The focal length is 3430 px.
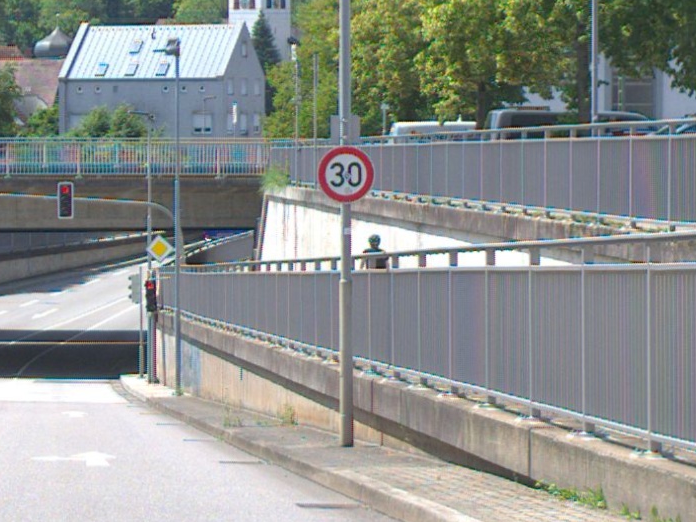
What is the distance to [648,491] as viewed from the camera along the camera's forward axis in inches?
793

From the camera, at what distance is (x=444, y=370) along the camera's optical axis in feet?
107

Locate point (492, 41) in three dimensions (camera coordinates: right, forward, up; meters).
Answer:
(2.72, 64.78, 4.12)

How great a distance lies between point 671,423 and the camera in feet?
67.3

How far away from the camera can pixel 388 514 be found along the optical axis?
23.7 metres

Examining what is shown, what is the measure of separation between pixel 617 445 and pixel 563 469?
1834mm

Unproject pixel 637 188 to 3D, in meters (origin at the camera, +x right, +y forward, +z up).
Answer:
(3.66, 43.60, 0.91)

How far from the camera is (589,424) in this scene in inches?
970

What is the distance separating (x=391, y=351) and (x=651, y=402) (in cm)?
1725

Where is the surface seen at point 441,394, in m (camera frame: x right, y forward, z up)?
(0.85, 31.37, -1.21)

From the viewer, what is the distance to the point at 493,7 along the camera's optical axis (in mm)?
62135

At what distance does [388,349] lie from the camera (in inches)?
1508

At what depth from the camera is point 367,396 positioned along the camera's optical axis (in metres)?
41.0

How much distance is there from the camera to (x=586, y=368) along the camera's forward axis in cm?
2377
